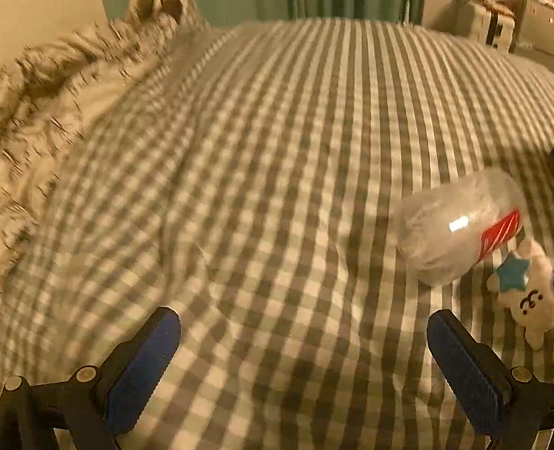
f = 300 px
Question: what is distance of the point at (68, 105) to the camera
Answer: 27.0 centimetres

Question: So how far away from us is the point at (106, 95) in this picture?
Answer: 27.9 centimetres

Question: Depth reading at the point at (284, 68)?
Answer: 33.7 centimetres

